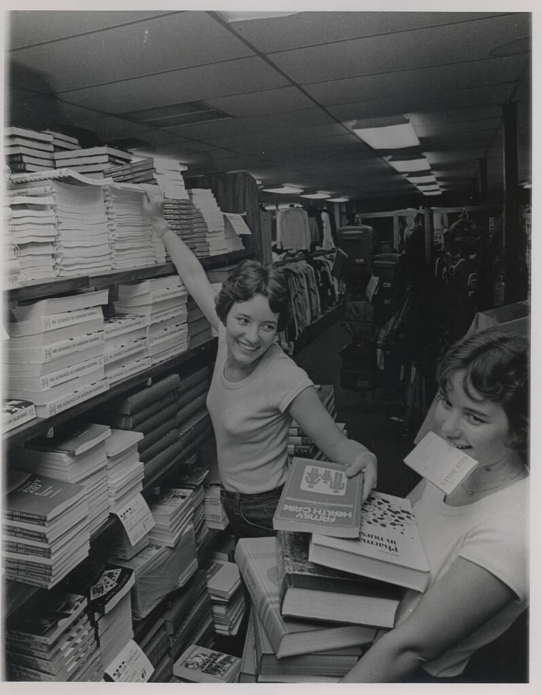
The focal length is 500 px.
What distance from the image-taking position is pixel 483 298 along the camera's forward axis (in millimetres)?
2883

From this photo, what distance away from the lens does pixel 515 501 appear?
108cm

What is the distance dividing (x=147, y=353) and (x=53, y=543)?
772 mm

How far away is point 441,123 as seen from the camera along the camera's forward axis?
331 cm

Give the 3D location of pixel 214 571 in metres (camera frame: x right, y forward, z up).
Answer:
(-0.29, 2.60, -1.16)

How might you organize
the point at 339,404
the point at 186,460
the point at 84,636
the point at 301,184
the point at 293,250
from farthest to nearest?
the point at 293,250 → the point at 301,184 → the point at 339,404 → the point at 186,460 → the point at 84,636

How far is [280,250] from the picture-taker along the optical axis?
26.6ft

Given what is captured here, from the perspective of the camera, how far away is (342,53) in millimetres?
1983

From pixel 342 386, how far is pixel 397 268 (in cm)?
129

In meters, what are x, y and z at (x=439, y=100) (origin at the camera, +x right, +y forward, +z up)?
(0.93, 2.79, 1.37)

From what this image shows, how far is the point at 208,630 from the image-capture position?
2426 millimetres

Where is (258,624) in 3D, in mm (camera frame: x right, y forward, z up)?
(-31, 1229, -675)

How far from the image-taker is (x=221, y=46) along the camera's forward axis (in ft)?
6.07

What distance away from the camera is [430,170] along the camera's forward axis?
5.67m

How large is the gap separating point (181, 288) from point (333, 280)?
767cm

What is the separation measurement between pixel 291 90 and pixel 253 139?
126 centimetres

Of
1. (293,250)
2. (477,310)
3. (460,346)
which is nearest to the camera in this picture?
(460,346)

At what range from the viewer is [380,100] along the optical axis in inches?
108

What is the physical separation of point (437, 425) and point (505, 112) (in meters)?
1.87

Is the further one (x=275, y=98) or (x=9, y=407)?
(x=275, y=98)

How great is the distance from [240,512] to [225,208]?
1695 millimetres

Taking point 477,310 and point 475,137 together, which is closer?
point 477,310

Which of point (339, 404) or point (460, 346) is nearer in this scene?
point (460, 346)
